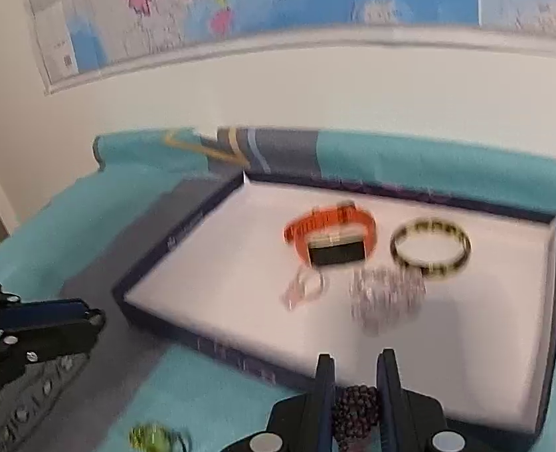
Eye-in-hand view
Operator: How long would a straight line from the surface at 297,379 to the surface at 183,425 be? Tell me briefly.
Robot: Measured in 3D, the distance from the surface at 297,379 to the surface at 183,425 is 7.9 cm.
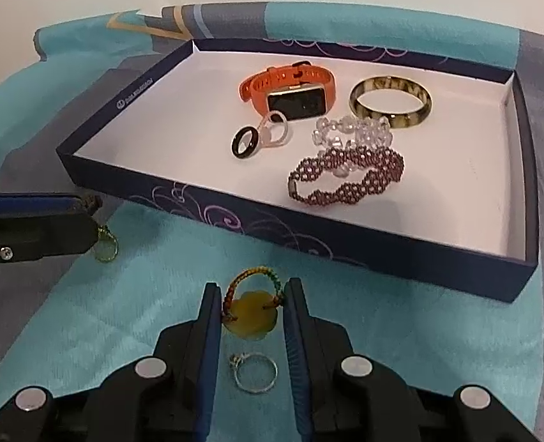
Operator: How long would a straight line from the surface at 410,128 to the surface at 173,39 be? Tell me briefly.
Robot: Measured in 3D, the distance from the surface at 410,128 to the surface at 173,39 is 32.6 cm.
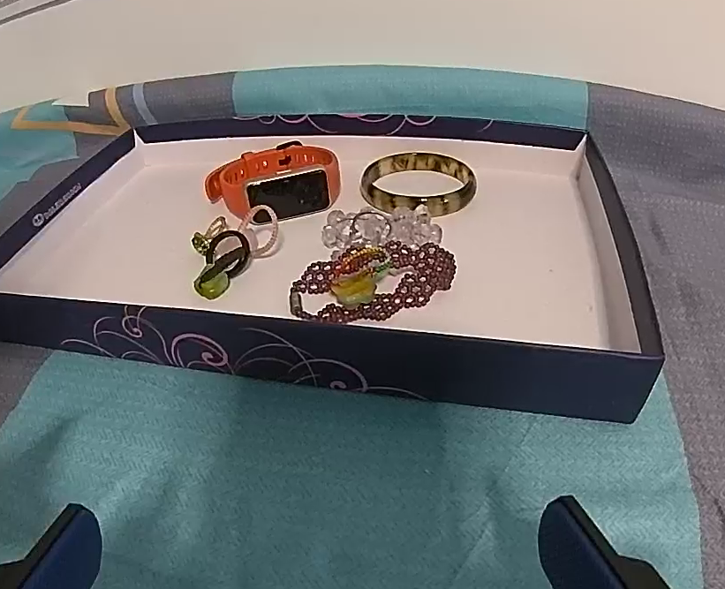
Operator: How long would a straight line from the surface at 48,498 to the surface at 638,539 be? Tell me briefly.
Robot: Measured in 3D, the distance from the surface at 48,498 to the surface at 638,539 is 19.0 cm.
